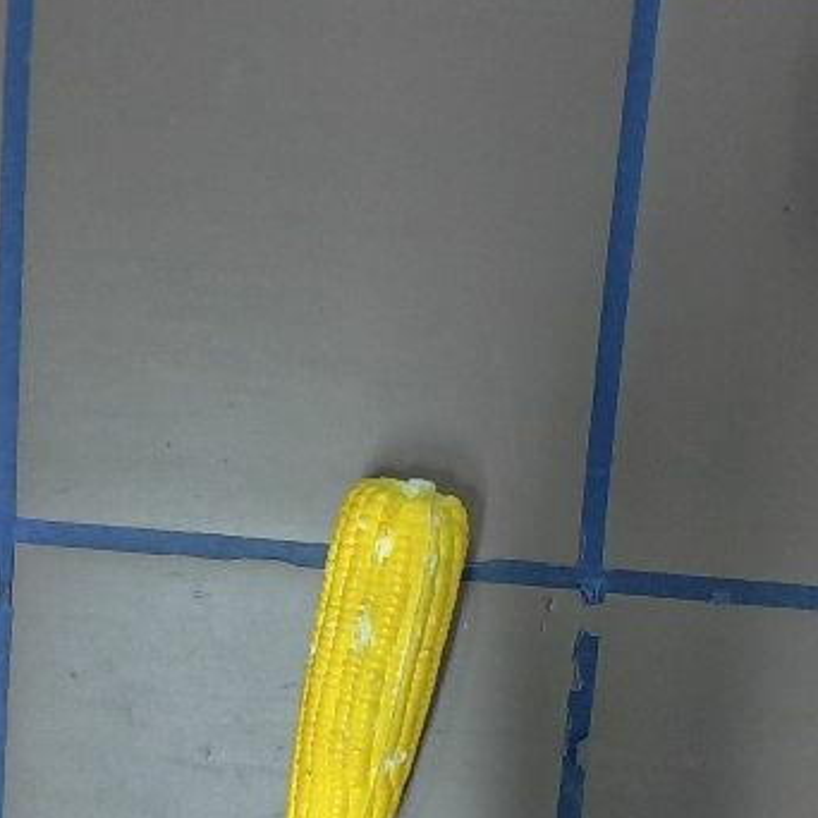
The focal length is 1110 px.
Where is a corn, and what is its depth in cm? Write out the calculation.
Pixel: (403, 534)
Endpoints: (302, 696), (424, 720)
Size in the image = sqrt((424 - 302)**2 + (720 - 696)**2) = 124 px
Actual size ~ 4.7 cm
Distance = focal length * actual size / size in the image = 1110 * 4.7 / 124 = 42.1 cm
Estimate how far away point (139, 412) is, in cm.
44.6
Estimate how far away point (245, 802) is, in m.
0.465
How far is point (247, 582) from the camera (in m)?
0.454
